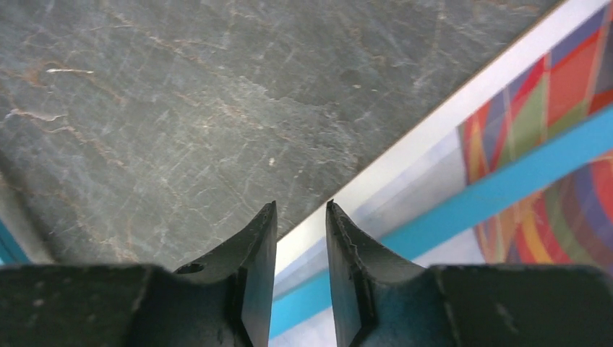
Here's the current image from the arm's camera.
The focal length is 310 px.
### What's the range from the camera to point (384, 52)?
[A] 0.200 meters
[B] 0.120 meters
A

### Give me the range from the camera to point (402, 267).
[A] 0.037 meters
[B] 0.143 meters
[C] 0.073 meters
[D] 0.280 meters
C

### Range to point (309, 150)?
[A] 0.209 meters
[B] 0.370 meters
A

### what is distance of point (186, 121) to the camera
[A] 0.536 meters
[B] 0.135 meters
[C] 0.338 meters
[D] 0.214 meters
D

